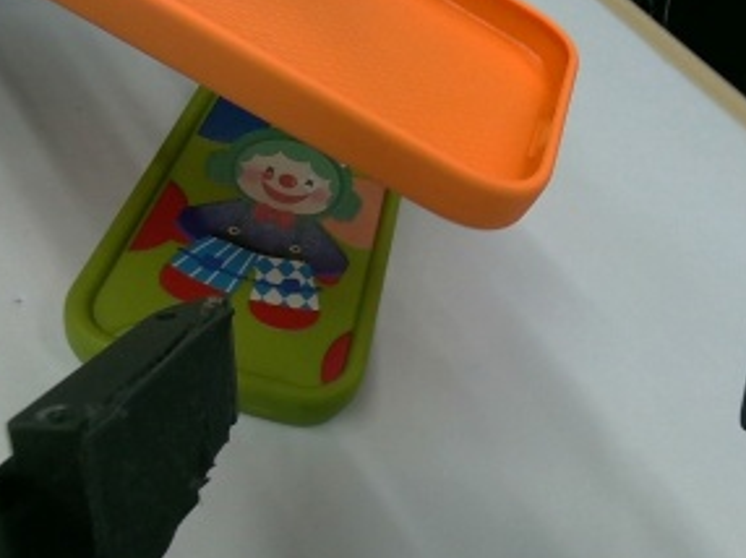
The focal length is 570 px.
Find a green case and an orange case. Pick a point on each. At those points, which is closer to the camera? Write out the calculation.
Green case: pixel (254, 225), depth: about 16.7 cm
Orange case: pixel (389, 58), depth: about 12.0 cm
Compare the depths: 12.0 < 16.7
Closer: orange case
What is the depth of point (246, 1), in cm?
11.5
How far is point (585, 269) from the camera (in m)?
0.222
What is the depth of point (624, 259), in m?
0.234
